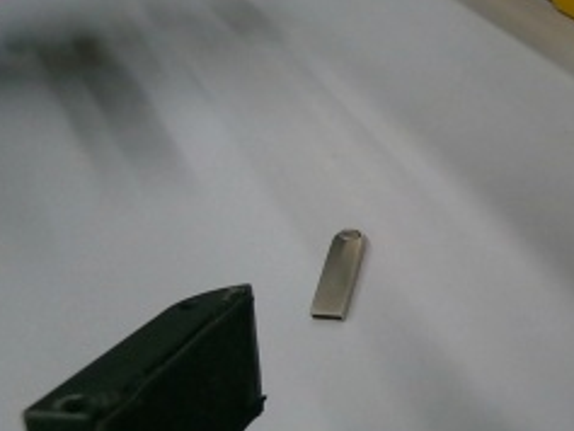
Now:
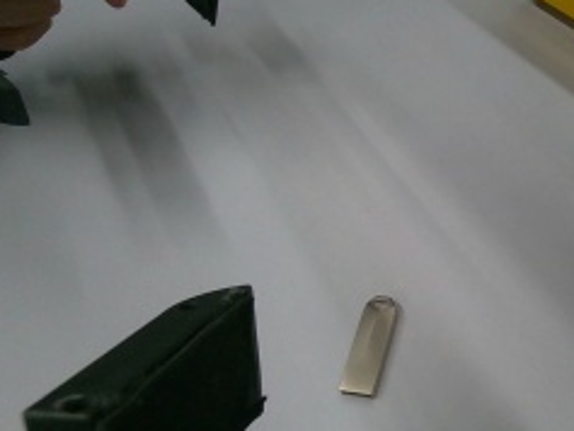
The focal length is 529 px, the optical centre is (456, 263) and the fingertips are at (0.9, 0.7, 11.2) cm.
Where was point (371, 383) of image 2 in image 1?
[341, 306]
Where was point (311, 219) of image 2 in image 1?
[280, 166]
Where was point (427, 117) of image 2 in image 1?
[390, 72]
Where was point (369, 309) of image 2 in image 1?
[336, 241]
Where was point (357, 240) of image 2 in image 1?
[324, 183]
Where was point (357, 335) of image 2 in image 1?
[326, 265]
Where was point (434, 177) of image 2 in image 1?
[398, 124]
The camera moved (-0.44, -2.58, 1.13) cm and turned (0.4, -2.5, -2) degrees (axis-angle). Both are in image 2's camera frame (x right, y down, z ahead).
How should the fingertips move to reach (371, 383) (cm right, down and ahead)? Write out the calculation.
In image 1: (341, 306)
Lens distortion: small
Corrected for the turn = (341, 306) rotated by (-0.4, 2.5, 2) degrees = (363, 306)
Disparity in y = 306 - 383 = -77 px
Pixels from centre = 306 - 263 = 43 px
Depth = (focal length * move down - pixels from centre * move ahead) / disparity = (529 * (-2.58) - 43 * 1.13) / (-77) = (-1364.82 - 48.59) / (-77) = -1413.41 / (-77) = 18.4 cm
Right of the camera = (x - centre x) * depth / focal length = (371 - 456) * 18.4 / 529 = -3.0 cm
Down from the camera = (y - centre y) * depth / focal length = (383 - 263) * 18.4 / 529 = 4.2 cm
Offset = (right, down, depth) - fingertips = (-3.0, 4.2, 18.4) - (0.9, 0.7, 11.2) = (-3.9, 3.5, 7.2) cm
Between the fingers? no
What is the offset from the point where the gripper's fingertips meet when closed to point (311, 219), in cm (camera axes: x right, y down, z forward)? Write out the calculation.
In image 1: (280, 166)
Lens distortion: small
Corrected for the turn = (280, 166) rotated by (-0.4, 2.5, 2) degrees = (309, 165)
Disparity in y = 165 - 219 = -54 px
Pixels from centre = 165 - 263 = -98 px
Depth = (focal length * move down - pixels from centre * move ahead) / disparity = (529 * (-2.58) - (-98) * 1.13) / (-54) = (-1364.82 - (-110.74)) / (-54) = -1254.08 / (-54) = 23.2 cm
Right of the camera = (x - centre x) * depth / focal length = (311 - 456) * 23.2 / 529 = -6.4 cm
Down from the camera = (y - centre y) * depth / focal length = (219 - 263) * 23.2 / 529 = -1.9 cm
Offset = (right, down, depth) - fingertips = (-6.4, -1.9, 23.2) - (0.9, 0.7, 11.2) = (-7.3, -2.6, 12.0) cm
Between the fingers? no
